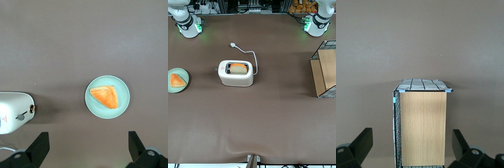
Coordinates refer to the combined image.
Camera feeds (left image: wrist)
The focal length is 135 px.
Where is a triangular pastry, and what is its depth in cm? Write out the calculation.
Position in the image: (104, 97)
Edge pixels: (101, 85), (106, 106)
Span in pixels = sqrt((106 - 101)**2 + (106 - 85)**2) = 22 px
Physical span ~ 9.7 cm
Depth = focal length * physical span / span in pixels = 135 * 9.7 / 22 = 59.5 cm
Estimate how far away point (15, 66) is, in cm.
62.2
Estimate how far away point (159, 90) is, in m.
0.620
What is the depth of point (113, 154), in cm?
67.7
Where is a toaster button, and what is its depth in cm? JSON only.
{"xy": [20, 117], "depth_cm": 50.6}
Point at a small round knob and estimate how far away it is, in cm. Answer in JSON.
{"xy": [31, 108], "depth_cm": 60.5}
